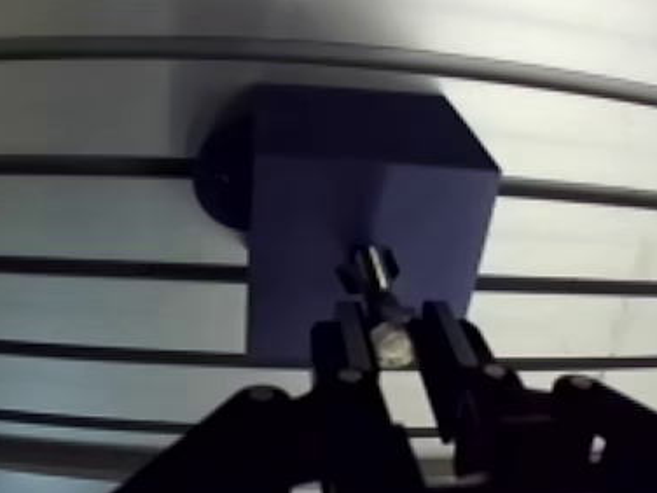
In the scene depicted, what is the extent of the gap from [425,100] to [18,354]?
0.228 metres

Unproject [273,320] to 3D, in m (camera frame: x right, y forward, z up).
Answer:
(-0.017, 0.210, -0.023)

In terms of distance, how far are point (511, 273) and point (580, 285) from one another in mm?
44

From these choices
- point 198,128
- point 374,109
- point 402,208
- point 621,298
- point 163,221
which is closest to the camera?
point 402,208

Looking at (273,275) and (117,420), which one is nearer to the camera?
(273,275)

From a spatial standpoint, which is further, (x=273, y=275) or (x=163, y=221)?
(x=163, y=221)

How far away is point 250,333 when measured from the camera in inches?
8.37

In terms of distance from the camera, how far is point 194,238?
28.2 cm

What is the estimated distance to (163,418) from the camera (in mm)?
335

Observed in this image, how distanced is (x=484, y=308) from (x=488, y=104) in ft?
0.338

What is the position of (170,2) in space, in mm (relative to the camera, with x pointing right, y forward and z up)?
(-56, 228, 89)

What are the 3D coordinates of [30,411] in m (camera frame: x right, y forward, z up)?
(-0.162, 0.334, -0.091)

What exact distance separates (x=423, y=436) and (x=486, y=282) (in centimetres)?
10.3

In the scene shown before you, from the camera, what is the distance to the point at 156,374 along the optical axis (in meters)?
0.319

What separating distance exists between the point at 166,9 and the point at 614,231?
221 millimetres

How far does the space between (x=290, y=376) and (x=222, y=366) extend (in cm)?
3.4

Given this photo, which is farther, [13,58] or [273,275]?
[13,58]

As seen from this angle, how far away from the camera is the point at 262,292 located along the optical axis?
0.675 feet

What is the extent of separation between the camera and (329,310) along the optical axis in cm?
21.0

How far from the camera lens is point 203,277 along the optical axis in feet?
0.966

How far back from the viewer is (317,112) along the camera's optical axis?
8.74 inches

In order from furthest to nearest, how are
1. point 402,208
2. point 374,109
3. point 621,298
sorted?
1. point 621,298
2. point 374,109
3. point 402,208

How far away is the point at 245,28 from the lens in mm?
236
